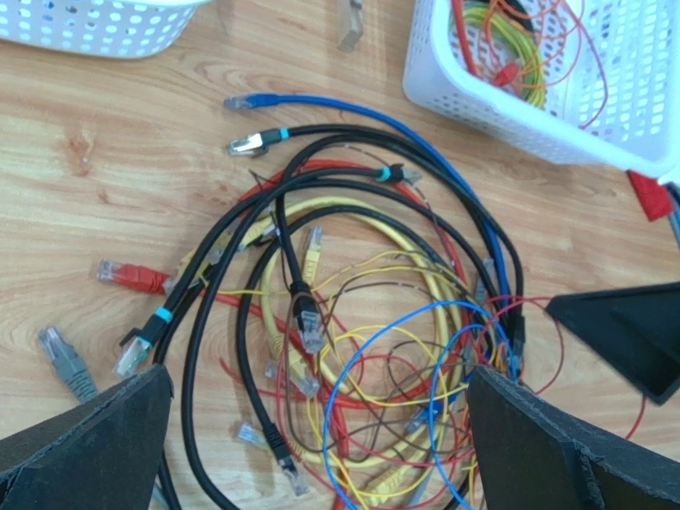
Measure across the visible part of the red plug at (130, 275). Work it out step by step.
Real size ≈ 3.7 cm
Opposite edges: (99, 268), (164, 284)
Size in pixels = sqrt((164 - 99)^2 + (284 - 268)^2) = 67 px
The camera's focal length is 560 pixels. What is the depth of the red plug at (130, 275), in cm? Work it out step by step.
Depth = focal length * real size / size in pixels = 560 * 3.7 / 67 = 30.9 cm
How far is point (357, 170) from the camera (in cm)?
40.6
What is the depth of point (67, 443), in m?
0.092
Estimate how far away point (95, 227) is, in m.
0.332
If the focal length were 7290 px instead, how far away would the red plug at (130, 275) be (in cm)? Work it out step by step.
Depth = focal length * real size / size in pixels = 7290 * 3.7 / 67 = 402.6 cm
